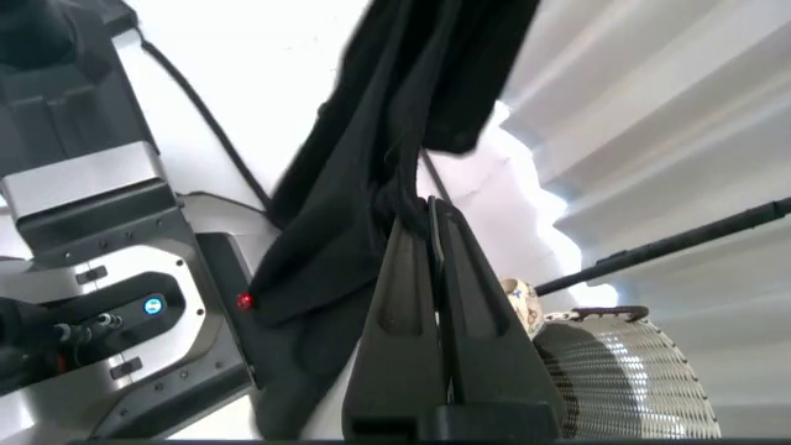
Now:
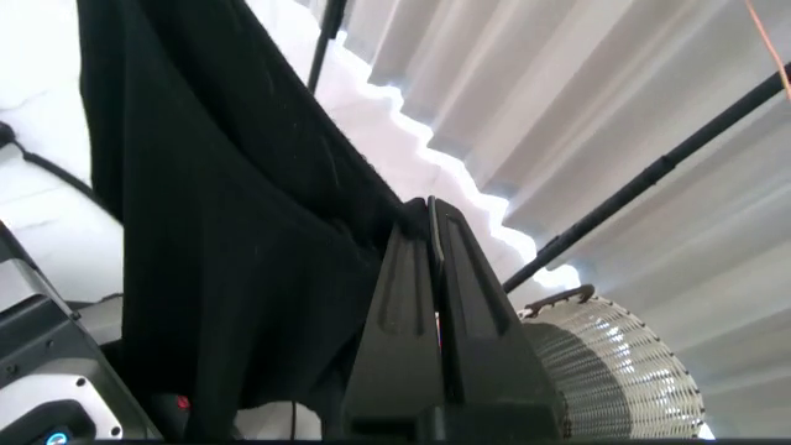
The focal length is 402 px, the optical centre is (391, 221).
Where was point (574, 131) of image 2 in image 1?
[671, 149]
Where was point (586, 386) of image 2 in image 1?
[604, 400]
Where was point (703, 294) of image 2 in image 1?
[756, 351]
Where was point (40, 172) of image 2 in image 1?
[153, 61]
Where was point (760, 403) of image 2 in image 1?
out of view
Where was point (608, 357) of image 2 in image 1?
[636, 381]
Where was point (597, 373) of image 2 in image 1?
[619, 392]
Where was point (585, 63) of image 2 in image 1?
[709, 80]
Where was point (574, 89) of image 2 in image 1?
[686, 104]
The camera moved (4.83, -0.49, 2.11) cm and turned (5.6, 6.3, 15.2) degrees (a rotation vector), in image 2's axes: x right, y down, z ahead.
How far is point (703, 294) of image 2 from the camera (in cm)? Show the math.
Same point in image 1: (756, 351)
Lens distortion: too large to triangulate
Estimated depth ~ 109.5 cm
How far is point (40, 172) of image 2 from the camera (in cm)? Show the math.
Same point in image 1: (153, 61)
Lens distortion: too large to triangulate
Estimated depth ~ 97.6 cm
